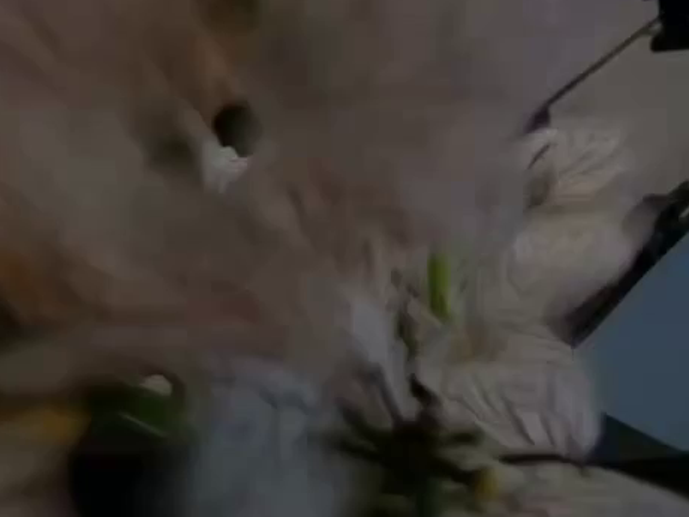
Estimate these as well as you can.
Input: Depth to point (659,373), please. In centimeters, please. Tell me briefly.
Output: The distance between the lens and point (659,373) is 36.6 cm.
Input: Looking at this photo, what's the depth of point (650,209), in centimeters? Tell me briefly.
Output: Point (650,209) lies at roughly 43.5 cm from the camera.
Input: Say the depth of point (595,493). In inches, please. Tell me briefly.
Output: The camera is separated from point (595,493) by 2.3 in.
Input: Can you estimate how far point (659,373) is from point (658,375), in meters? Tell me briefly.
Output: Taking depth into account, point (658,375) and point (659,373) are 0.002 m apart.
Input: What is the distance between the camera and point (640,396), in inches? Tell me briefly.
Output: Relative to the camera, point (640,396) sits at a depth of 14.2 in.
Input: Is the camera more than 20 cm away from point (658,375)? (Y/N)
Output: Y
